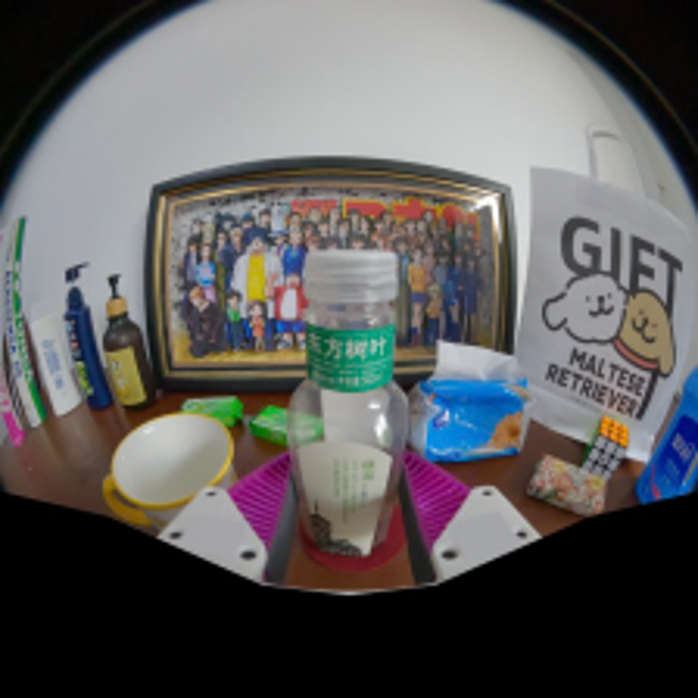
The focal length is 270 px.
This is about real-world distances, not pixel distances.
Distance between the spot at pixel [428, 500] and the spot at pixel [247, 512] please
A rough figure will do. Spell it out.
Three inches
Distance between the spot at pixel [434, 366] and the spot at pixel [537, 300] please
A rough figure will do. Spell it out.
Seven inches
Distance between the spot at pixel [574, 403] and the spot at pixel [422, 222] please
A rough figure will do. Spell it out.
Thirteen inches
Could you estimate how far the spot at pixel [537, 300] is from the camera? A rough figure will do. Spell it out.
Eleven inches
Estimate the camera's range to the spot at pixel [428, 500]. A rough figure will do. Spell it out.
Four inches
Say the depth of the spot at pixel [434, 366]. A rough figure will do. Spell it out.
Sixteen inches
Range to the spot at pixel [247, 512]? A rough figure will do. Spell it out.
Three inches
